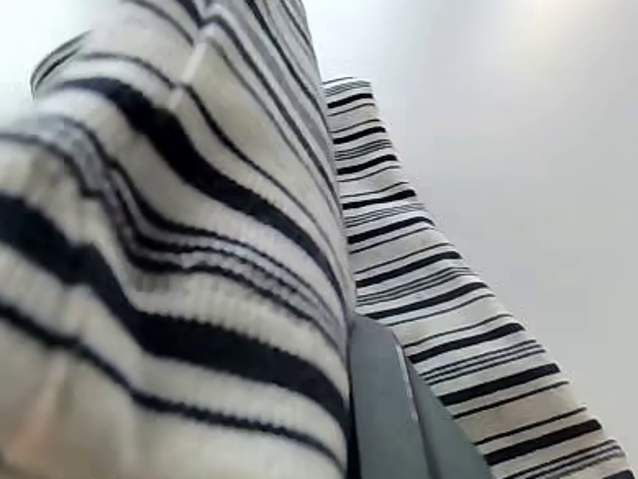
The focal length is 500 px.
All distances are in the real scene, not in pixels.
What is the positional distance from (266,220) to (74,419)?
33 millimetres

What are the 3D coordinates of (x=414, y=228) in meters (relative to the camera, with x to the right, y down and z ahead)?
(0.037, -0.004, 0.192)

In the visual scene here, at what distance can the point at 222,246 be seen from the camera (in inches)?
2.45

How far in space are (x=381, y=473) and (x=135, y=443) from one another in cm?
2.8

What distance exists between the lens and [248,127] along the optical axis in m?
0.072

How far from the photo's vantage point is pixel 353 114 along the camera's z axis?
260 mm

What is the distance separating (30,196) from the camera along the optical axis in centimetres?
5.1

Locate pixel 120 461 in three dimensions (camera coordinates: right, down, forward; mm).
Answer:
(-21, 24, 51)

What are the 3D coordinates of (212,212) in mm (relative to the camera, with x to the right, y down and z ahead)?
(-13, -3, 64)

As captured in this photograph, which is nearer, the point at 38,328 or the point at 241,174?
the point at 38,328

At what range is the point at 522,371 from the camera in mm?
147

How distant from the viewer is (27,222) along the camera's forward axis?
0.162ft

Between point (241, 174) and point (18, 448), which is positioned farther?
point (241, 174)

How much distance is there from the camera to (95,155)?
58 mm

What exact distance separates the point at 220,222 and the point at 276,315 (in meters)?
0.014

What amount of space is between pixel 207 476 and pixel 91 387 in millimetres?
17

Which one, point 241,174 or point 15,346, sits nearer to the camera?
point 15,346

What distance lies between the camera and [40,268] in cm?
4.9

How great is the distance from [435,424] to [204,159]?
45mm

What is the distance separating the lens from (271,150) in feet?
0.245
